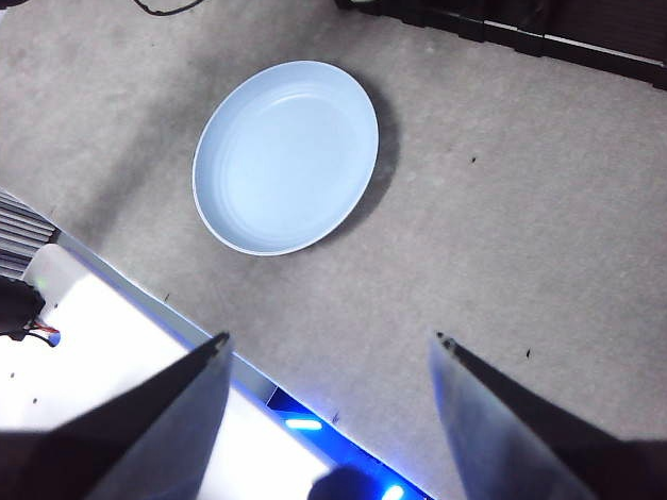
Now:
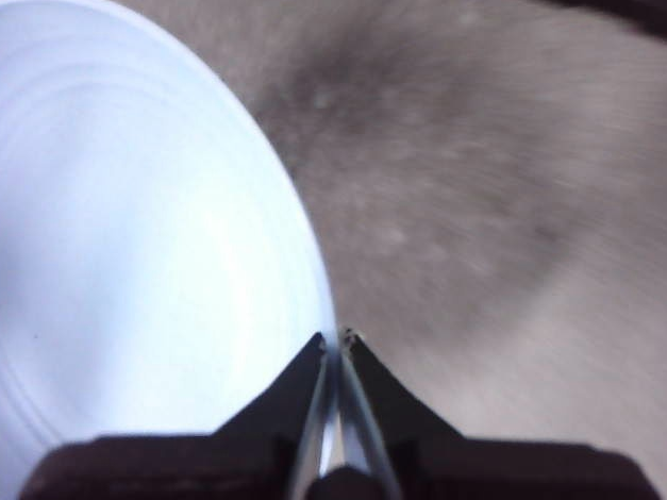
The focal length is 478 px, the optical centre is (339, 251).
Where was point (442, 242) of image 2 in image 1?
[414, 168]
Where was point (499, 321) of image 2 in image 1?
[446, 211]
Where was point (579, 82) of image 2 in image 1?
[491, 78]
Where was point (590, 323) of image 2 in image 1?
[498, 206]
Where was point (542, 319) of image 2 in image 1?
[470, 207]
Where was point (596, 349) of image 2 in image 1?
[501, 221]
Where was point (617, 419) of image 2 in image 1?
[514, 260]
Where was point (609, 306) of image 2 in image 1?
[508, 196]
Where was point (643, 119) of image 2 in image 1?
[525, 95]
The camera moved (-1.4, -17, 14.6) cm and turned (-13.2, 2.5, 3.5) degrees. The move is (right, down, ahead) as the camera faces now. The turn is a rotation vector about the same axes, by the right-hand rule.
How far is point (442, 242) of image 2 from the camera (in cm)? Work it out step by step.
Match in image 1: (414, 168)
Lens distortion: small
Without the rotation = (414, 168) rotated by (13.2, -2.5, -3.5) degrees = (388, 44)
Shift in y = 44 − 242 = -198 px
Pixels from centre = 44 − 251 = -207 px
Depth = (focal length × move down − pixels from centre × move ahead) ÷ shift = (478 × (-17) − (-207) × 14.6) ÷ (-198) = (-8126 − (-3022.2)) ÷ (-198) = -5103.8 ÷ (-198) = 25.8 cm
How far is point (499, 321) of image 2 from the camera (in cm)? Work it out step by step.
Match in image 1: (446, 211)
Lens distortion: small
Without the rotation = (446, 211) rotated by (13.2, -2.5, -3.5) degrees = (423, 91)
Shift in y = 91 − 321 = -230 px
Pixels from centre = 91 − 251 = -160 px
Depth = (focal length × move down − pixels from centre × move ahead) ÷ shift = (478 × (-17) − (-160) × 14.6) ÷ (-230) = (-8126 − (-2336)) ÷ (-230) = -5790 ÷ (-230) = 25.2 cm
